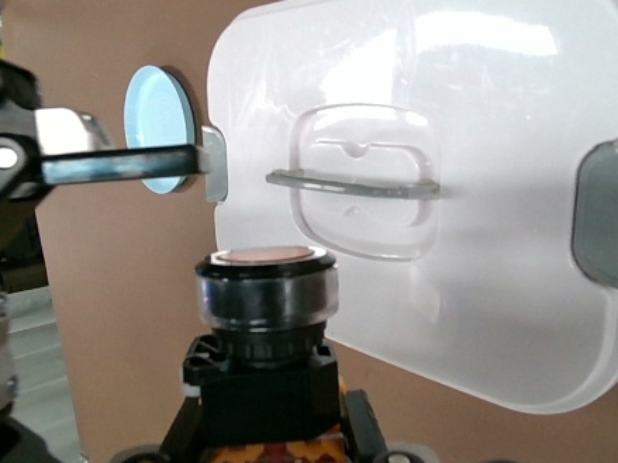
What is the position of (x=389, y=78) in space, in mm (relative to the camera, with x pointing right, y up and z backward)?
(47, 90, -315)

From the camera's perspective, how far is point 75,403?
4.461 ft

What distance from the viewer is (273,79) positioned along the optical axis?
0.385 meters

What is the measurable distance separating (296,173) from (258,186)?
0.053 metres

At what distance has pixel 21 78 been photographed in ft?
0.570

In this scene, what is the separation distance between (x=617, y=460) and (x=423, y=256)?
9.82 inches

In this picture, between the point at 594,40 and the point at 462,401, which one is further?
the point at 462,401

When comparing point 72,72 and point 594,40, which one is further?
point 72,72

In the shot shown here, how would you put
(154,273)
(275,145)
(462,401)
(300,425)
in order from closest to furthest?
(300,425), (275,145), (462,401), (154,273)

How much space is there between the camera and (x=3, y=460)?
0.177 metres

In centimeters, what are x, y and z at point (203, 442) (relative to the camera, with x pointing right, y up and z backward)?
(-2.7, -5.4, -14.1)

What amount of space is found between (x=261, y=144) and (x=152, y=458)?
0.312 metres

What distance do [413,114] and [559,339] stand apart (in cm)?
14.3

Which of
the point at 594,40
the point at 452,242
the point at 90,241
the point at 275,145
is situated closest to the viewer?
the point at 594,40

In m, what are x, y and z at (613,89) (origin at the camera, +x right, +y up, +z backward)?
(0.132, 0.062, -0.232)

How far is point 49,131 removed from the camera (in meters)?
0.164

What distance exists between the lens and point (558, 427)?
44.4 centimetres

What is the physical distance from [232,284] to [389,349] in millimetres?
249

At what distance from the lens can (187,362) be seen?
13.9 centimetres

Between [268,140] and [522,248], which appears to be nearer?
[522,248]

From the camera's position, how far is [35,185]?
0.168 metres

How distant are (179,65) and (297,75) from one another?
43.4 centimetres

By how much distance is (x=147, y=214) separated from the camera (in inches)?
35.19
